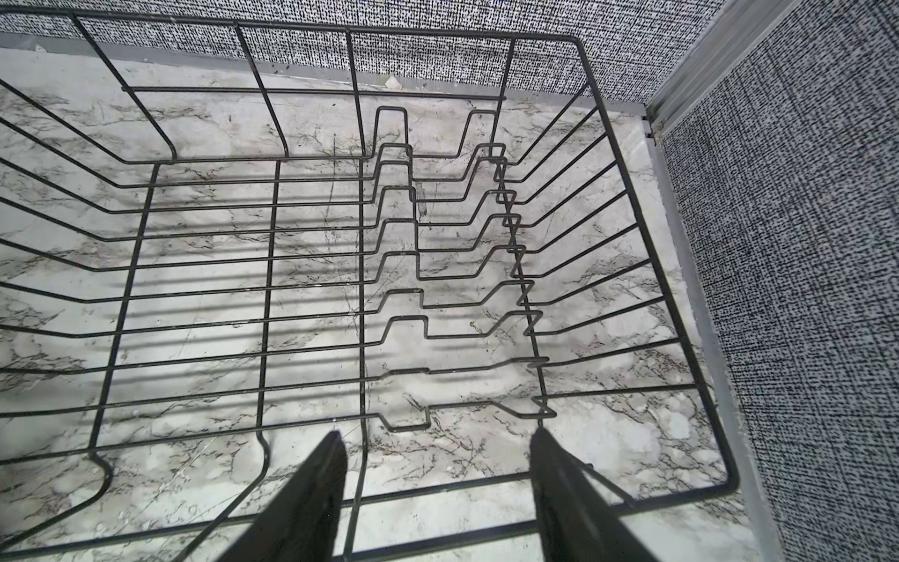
Q1. The dish rack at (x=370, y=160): nearer than 20cm to the end effector's fingertips? Reply YES or NO.
A1. NO.

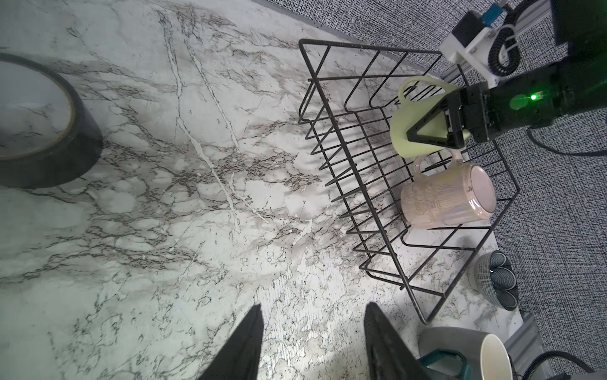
Q2. The rack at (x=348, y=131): nearer than 20cm to the end effector's fingertips? Reply YES or NO.
A2. NO.

